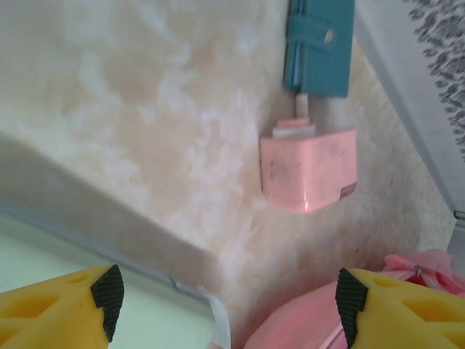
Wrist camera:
1. The small pink box width (mm)? Digits only.
86
